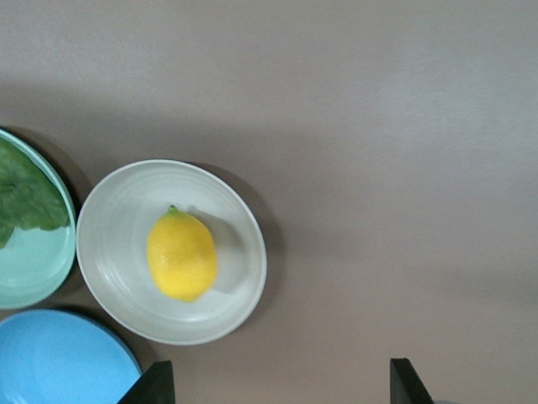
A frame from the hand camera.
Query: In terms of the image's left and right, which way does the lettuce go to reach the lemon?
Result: right
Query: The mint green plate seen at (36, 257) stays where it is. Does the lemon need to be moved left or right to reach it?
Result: left
